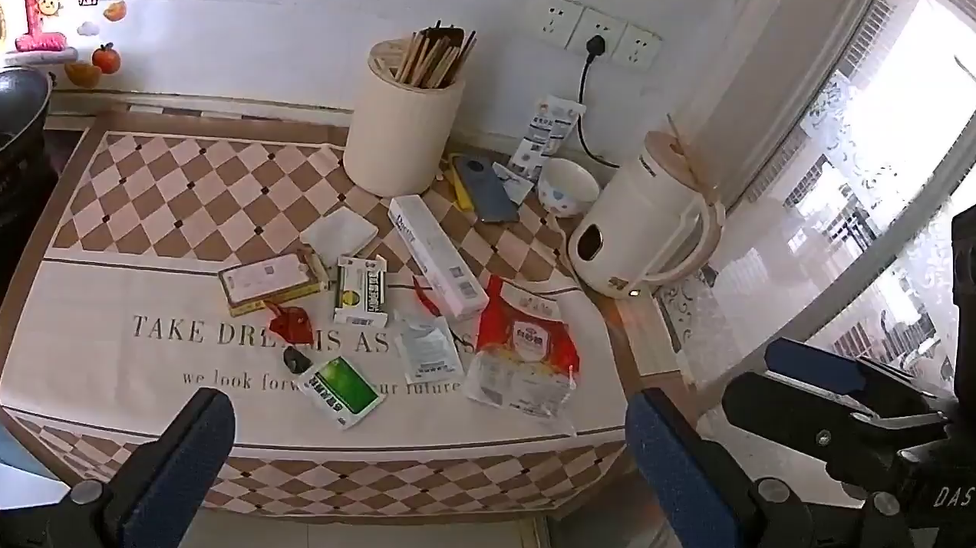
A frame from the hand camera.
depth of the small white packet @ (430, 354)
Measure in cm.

Roughly 44.1cm from the viewpoint.

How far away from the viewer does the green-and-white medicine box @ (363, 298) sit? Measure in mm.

Looks like 458mm.

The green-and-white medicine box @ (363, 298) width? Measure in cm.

Roughly 4.9cm.

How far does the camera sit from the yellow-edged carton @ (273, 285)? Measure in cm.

42.8cm, roughly.

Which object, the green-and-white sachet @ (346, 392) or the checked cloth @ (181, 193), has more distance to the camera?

The checked cloth lies farther out.

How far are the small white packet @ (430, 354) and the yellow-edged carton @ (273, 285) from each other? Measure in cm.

Best guess: 16.4cm.

